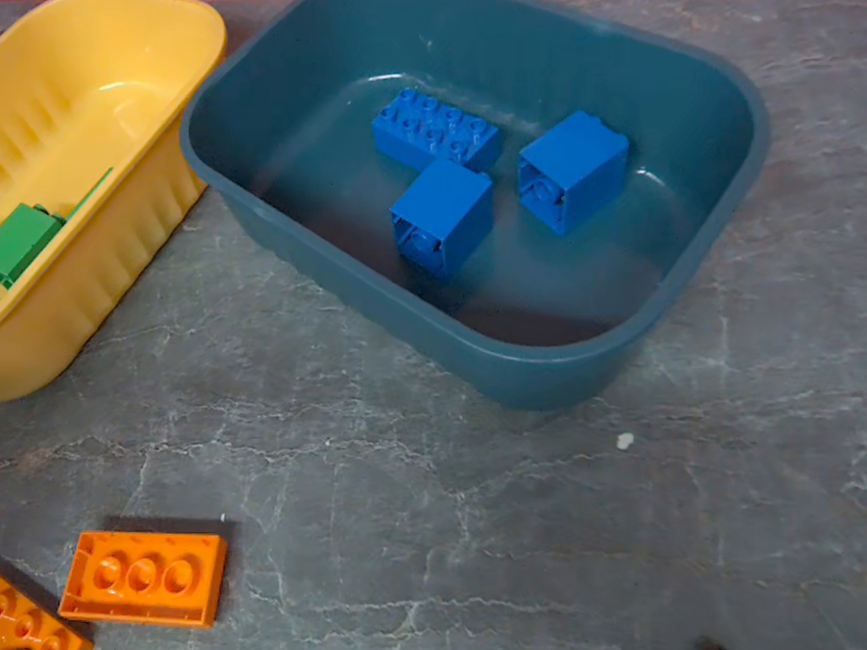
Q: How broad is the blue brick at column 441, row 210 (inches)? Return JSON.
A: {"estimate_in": 1.7}
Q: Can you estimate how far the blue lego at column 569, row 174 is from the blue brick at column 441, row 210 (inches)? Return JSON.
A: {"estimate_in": 2.3}
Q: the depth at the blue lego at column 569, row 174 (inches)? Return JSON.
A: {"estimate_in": 11.5}
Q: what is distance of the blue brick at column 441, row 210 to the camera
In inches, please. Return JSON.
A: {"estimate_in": 11.7}
